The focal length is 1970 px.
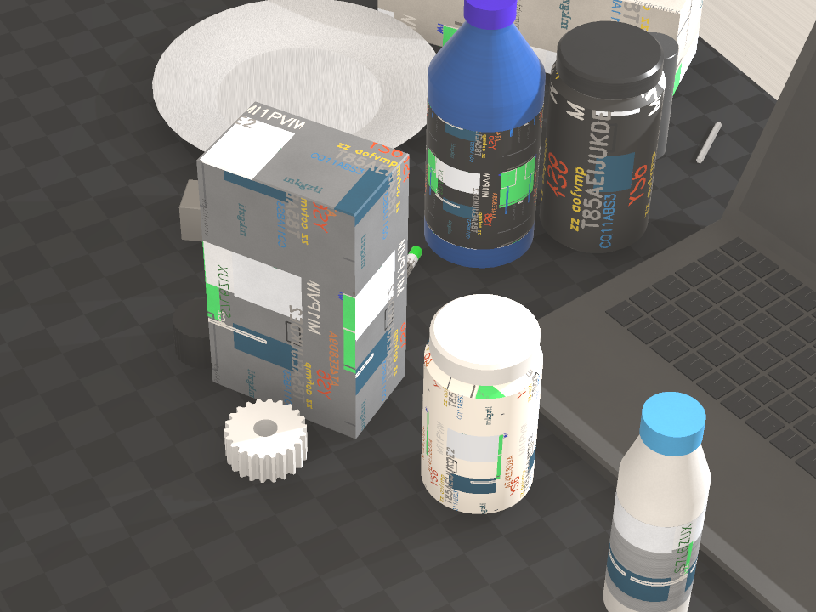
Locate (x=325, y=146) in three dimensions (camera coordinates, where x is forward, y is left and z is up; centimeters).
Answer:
(102.8, 4.3, 8.3)

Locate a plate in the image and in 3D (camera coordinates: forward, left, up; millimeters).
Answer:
(297,70), at (1347, 76, 161)

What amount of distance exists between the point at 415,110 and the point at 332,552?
1.217 ft

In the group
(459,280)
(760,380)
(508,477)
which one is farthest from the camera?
(459,280)

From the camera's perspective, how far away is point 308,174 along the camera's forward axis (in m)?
1.010

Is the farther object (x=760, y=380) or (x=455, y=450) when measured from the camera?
(x=760, y=380)

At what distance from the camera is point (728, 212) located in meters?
1.223

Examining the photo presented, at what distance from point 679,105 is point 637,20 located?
2.74 inches

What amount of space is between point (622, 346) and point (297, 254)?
22.0 cm

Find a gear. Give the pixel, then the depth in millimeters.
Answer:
[266, 440], 1068 millimeters

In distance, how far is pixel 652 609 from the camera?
98.8cm

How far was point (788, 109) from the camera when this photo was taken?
1.188 metres

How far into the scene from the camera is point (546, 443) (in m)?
1.097

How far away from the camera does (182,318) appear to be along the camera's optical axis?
113.2 centimetres

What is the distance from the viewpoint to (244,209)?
102.4 centimetres

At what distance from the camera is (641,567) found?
0.969 m

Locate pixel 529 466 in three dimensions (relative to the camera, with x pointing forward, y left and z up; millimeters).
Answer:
(1048, -65, -85)

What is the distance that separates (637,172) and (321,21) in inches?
12.09

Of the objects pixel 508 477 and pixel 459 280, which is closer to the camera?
pixel 508 477
